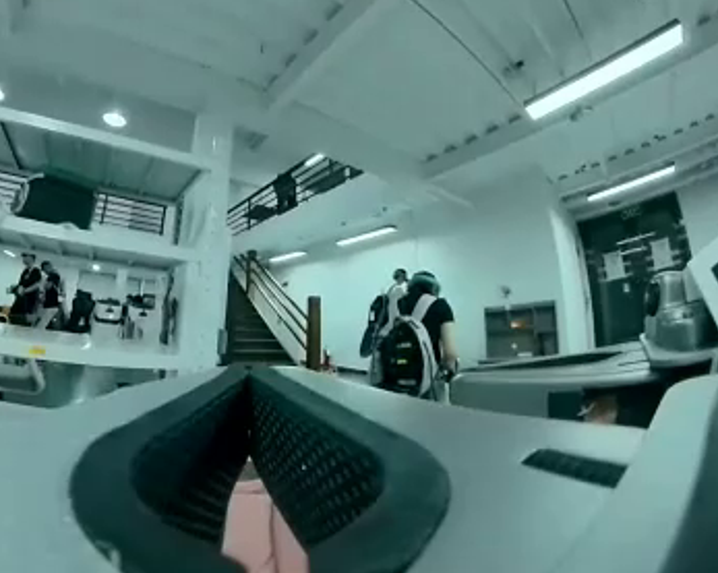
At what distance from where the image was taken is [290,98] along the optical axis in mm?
1752

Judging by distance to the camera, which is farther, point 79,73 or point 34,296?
point 34,296

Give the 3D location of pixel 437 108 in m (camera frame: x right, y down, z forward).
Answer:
(0.696, -1.342, 2.295)

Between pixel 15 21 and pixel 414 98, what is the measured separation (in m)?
2.753

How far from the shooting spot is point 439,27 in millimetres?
1500

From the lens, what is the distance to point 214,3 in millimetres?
1073

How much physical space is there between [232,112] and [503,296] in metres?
3.270

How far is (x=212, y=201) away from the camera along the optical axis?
1253 mm

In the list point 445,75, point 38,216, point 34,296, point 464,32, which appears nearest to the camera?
point 38,216

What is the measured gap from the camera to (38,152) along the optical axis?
0.742 m

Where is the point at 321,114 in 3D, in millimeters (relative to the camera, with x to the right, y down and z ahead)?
(-225, -1326, 2205)

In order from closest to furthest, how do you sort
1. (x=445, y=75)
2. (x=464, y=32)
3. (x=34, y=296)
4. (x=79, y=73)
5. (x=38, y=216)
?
(x=38, y=216), (x=79, y=73), (x=464, y=32), (x=445, y=75), (x=34, y=296)

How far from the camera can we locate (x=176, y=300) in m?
1.355

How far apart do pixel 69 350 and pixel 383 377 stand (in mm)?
1403

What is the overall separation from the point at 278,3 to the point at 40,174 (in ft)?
4.802

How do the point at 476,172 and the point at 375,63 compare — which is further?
the point at 476,172

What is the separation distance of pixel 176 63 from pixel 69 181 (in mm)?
1242

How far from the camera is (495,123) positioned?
2550mm

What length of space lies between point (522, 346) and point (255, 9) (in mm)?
3790

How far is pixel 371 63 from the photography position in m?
1.726

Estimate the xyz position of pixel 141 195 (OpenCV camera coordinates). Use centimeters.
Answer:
(-108.7, -43.7, 127.1)

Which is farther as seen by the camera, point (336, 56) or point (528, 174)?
point (528, 174)

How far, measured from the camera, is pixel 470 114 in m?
2.407
